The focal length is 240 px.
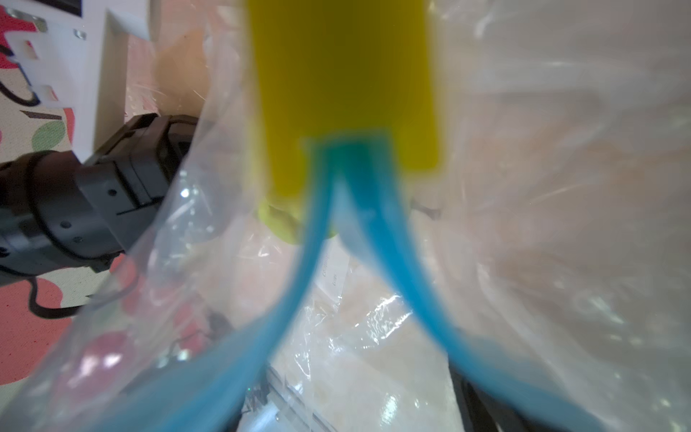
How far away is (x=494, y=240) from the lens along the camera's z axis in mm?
107

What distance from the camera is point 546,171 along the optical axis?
0.089m

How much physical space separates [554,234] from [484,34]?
0.076 m

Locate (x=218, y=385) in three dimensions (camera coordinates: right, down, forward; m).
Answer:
(-0.041, 0.053, 0.077)

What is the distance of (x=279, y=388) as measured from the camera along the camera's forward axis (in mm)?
328

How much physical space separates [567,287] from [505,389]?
0.166ft

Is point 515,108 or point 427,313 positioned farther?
point 427,313

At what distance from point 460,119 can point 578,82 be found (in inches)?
1.46

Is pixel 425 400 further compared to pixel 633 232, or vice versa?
pixel 425 400

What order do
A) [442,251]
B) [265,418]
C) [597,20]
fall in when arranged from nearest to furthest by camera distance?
[597,20], [442,251], [265,418]

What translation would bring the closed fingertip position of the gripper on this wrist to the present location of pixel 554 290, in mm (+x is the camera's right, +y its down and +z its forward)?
(82, -20, 1)

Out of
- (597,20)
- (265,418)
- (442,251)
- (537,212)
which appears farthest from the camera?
(265,418)

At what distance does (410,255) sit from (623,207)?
8.2cm

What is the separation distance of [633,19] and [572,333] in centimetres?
10.0

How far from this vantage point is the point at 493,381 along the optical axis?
7.4cm

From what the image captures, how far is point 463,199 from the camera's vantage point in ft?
0.368

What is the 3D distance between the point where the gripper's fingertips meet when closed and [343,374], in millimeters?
145

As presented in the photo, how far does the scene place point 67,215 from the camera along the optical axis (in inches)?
6.13

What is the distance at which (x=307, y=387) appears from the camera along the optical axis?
0.883 feet

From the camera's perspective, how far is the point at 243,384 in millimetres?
96

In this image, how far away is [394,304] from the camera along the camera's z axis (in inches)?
6.15

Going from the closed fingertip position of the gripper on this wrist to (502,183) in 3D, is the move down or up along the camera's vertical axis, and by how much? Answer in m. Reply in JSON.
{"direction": "up", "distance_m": 0.060}

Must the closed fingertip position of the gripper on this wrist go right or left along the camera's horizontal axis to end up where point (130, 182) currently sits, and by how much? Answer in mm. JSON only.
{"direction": "left", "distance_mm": 135}

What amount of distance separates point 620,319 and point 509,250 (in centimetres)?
3.8

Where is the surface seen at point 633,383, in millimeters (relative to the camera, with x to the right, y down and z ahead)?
(102, 59, 86)

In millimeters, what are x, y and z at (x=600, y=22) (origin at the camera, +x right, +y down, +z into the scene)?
(76, -52, 73)

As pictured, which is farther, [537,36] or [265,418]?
[265,418]
